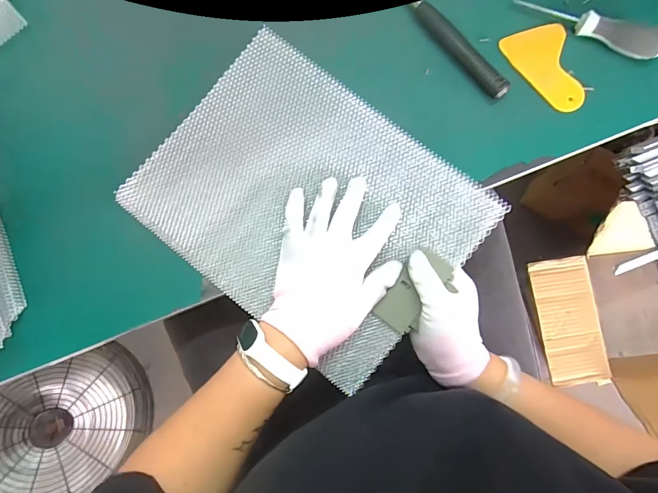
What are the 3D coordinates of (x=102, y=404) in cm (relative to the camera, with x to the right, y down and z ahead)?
(-54.7, 38.2, 89.0)

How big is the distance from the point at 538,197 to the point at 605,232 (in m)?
0.355

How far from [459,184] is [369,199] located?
0.094 m

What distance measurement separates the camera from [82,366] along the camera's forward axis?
0.869 meters

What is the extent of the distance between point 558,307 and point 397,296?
50.7cm

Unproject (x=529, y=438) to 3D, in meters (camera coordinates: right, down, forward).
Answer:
(0.140, 0.134, 0.263)

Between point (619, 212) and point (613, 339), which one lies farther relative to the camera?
point (613, 339)

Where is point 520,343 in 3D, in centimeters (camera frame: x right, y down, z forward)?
(26.8, 13.6, 52.9)

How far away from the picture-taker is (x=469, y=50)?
1.314ft

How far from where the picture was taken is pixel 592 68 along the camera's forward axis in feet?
1.335

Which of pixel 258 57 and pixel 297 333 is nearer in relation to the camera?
pixel 297 333

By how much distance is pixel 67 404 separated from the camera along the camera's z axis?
2.719ft

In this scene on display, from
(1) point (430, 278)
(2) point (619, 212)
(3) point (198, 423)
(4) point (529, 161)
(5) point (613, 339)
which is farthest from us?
(5) point (613, 339)

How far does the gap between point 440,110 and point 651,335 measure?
2.919 feet

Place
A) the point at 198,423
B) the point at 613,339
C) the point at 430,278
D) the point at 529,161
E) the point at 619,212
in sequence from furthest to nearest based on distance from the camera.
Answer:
the point at 613,339
the point at 619,212
the point at 529,161
the point at 430,278
the point at 198,423

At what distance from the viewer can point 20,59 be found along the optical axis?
1.344 feet

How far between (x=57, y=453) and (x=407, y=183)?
0.932m

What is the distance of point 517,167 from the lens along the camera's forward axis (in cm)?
40.4

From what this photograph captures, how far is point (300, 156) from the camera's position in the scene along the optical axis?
40.8 centimetres

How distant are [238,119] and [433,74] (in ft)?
0.719

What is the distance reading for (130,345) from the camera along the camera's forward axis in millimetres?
995

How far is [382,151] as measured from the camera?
0.403 m

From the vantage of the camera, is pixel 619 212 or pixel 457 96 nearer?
pixel 457 96
